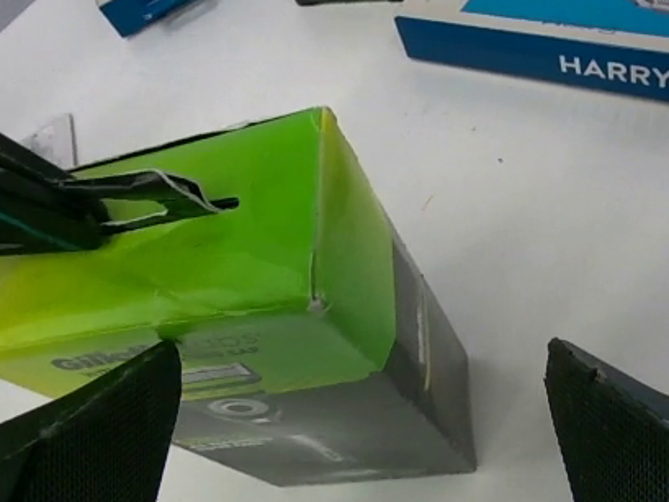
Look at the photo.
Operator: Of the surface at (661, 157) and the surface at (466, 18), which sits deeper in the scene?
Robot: surface at (466, 18)
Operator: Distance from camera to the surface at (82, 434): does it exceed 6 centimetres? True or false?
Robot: True
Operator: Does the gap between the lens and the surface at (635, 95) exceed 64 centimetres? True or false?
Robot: False
